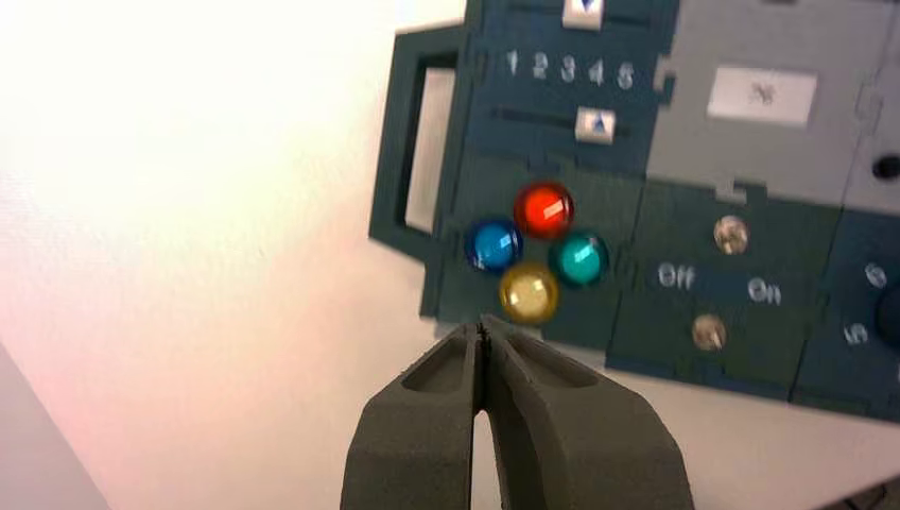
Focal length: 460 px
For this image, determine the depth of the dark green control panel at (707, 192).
9.4 inches.
